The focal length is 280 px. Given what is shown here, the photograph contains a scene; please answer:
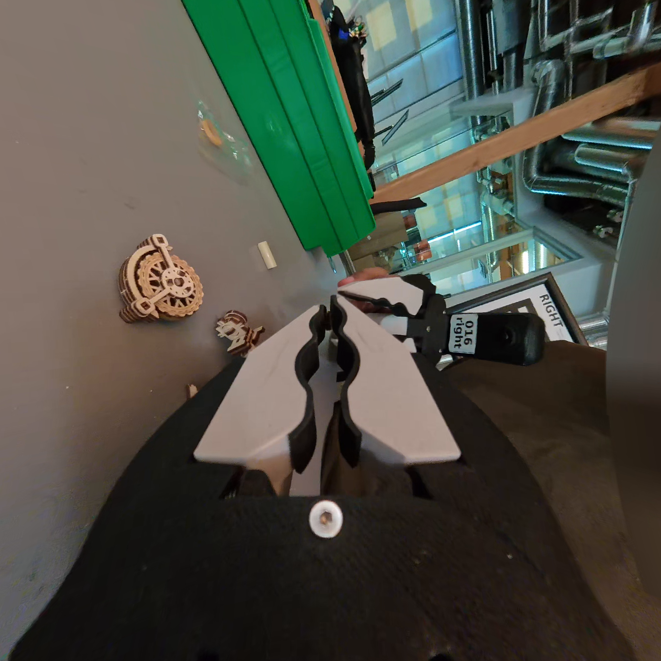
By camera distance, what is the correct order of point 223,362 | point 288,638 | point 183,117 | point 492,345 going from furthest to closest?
point 492,345, point 183,117, point 223,362, point 288,638

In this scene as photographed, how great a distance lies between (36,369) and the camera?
9.4 centimetres

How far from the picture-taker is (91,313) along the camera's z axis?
11.5cm

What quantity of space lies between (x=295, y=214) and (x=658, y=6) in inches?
128.73

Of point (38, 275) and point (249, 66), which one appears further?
point (249, 66)

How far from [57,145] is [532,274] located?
345.0cm

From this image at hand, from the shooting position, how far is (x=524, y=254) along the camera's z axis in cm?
383.4

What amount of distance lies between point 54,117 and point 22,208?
0.053 metres

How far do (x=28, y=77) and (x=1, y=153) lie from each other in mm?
45

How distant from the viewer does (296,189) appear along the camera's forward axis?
33.6 cm

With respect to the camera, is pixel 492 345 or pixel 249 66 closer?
pixel 492 345

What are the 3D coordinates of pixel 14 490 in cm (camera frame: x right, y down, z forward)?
(-9.4, 4.8, 8.3)

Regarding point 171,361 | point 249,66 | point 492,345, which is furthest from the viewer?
point 249,66

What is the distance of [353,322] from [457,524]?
0.248 feet

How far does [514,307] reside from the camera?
2.483ft

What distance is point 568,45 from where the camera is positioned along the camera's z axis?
2.624m

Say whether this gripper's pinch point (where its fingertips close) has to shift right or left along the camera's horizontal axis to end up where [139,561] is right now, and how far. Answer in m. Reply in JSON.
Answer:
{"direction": "left", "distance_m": 0.031}

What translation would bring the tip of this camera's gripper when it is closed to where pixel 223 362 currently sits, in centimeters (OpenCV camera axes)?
(-6.8, 3.5, 2.5)

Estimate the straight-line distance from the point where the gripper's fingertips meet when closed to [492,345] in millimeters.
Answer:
179

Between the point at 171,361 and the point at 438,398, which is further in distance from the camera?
the point at 171,361

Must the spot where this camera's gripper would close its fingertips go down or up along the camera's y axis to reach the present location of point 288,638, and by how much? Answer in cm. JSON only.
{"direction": "down", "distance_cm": 5.7}

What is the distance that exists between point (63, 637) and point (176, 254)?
16.4 centimetres

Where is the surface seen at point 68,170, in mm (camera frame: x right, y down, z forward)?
(-116, -70, 123)

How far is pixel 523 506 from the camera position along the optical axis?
56mm

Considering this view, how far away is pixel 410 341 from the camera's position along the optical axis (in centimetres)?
24.1

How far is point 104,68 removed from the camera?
155 mm

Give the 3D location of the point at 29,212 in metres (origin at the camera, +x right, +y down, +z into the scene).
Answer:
(-0.114, -0.045, 0.105)
